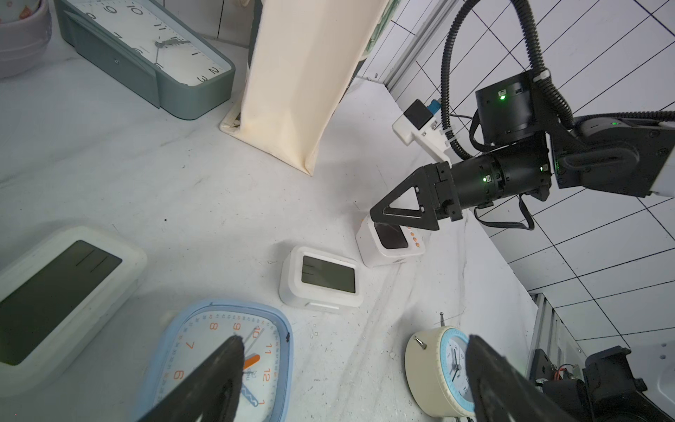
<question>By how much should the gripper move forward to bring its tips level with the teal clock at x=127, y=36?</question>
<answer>About 23.6 centimetres</answer>
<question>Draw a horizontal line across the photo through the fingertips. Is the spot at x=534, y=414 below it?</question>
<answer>Yes</answer>
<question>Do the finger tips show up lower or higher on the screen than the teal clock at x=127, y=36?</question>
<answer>Lower</answer>
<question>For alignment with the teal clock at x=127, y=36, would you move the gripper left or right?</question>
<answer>Left</answer>
